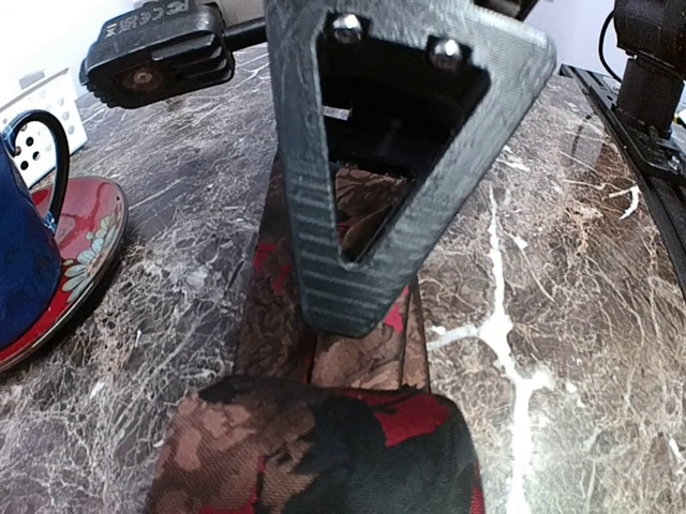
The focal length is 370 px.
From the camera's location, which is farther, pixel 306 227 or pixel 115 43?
pixel 115 43

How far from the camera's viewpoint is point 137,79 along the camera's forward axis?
10.9cm

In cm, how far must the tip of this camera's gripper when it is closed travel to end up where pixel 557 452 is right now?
7.5

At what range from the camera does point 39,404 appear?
0.116 meters

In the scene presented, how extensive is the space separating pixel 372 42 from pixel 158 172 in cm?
21.7

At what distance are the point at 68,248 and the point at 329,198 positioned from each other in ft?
0.608

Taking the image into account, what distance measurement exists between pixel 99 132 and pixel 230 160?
0.668 feet

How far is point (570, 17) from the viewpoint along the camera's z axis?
0.371 meters

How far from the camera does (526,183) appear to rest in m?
0.202

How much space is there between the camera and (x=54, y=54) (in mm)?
401

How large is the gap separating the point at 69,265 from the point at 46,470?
0.110 meters

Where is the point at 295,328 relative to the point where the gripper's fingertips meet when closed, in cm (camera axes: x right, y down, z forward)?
(-1.7, -2.8, 4.1)

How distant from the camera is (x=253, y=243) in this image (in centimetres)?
17.8

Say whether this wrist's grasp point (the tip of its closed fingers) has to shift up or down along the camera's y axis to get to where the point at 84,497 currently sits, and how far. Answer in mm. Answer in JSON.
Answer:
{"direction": "down", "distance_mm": 32}

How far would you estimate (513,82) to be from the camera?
2.47 inches

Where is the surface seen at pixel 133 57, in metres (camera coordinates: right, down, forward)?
(-0.067, -0.067, 0.097)

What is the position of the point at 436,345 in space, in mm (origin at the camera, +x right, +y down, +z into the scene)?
(39, 33, 132)

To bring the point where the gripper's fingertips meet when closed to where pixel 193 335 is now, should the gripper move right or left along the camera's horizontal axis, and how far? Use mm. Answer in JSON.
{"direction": "left", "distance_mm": 60}

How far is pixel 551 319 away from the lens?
0.135 metres

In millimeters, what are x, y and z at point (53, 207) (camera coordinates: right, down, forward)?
(-156, -29, 162)

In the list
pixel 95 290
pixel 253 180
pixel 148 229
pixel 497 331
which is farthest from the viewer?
pixel 253 180

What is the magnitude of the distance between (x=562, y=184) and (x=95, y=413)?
10.91 inches

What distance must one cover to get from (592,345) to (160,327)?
0.600 feet

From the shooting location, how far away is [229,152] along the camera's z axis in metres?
0.247

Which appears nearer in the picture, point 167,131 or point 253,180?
point 253,180

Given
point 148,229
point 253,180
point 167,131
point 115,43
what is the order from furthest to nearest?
1. point 167,131
2. point 253,180
3. point 148,229
4. point 115,43

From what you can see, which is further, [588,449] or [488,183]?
[488,183]
